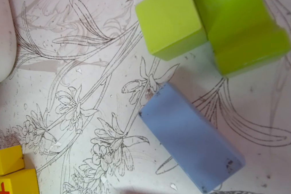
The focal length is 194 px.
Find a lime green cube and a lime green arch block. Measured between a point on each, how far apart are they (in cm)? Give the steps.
Lime green cube: pixel (170, 19), depth ≈ 10.4 cm
Lime green arch block: pixel (236, 7), depth ≈ 10.2 cm
Offset across the image ≈ 3.4 cm
Depth offset = 10.4 − 10.2 = 0.2 cm
Distance = √(offset across the image² + depth offset²) = √(3.4² + 0.2²) = 3.4 cm
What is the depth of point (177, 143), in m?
0.119
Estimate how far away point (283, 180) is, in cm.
10.6
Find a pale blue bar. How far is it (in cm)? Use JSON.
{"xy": [191, 139], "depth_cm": 11.5}
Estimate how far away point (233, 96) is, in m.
0.116
